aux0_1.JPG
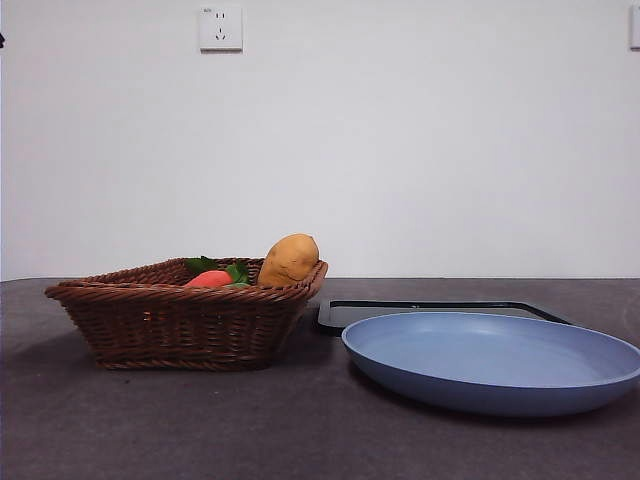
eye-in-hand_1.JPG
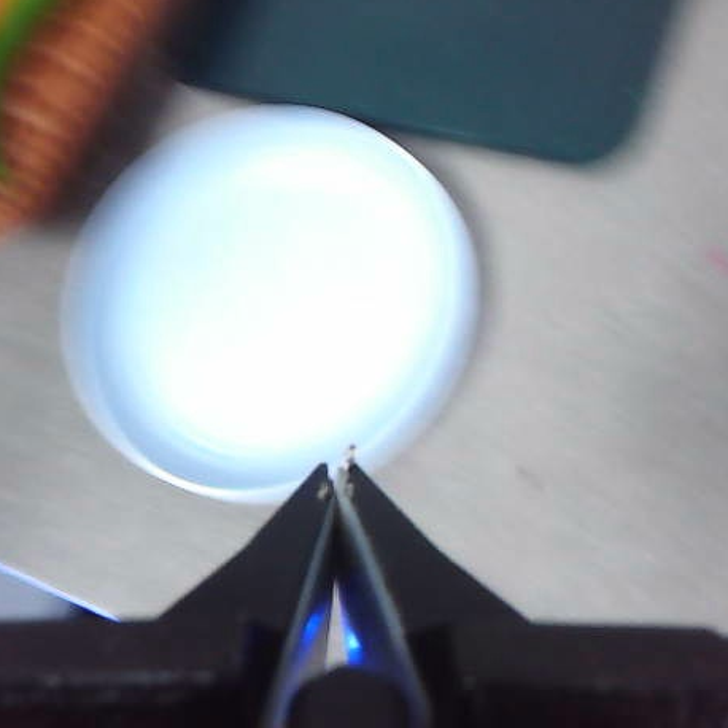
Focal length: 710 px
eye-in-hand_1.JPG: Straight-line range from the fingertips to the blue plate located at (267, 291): 0.261 metres.
